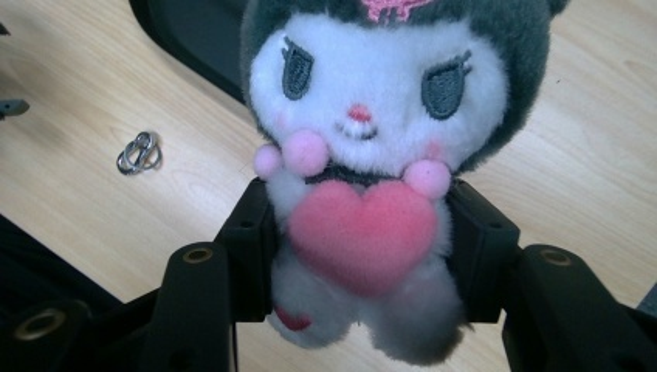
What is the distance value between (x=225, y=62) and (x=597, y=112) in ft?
1.047

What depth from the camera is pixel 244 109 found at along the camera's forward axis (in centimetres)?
30.6

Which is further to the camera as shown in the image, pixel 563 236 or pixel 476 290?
pixel 563 236

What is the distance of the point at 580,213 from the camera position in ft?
0.911

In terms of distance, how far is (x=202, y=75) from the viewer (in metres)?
0.304

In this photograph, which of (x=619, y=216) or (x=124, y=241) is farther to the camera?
(x=124, y=241)

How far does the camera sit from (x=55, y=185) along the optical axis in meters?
0.333

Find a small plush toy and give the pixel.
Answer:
[364, 132]

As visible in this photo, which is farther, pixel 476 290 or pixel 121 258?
pixel 121 258

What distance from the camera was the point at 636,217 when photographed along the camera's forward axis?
0.273 m

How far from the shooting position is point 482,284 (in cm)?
7.4

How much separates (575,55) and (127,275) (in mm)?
446

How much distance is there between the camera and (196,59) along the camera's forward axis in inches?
12.15

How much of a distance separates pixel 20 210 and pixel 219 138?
0.730 feet

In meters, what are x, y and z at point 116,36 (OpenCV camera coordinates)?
(-0.201, -0.142, 0.318)

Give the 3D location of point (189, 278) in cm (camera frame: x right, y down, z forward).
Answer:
(-2.5, 1.7, 6.1)

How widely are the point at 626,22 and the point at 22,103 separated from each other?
1.656ft

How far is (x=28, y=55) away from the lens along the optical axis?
13.02 inches
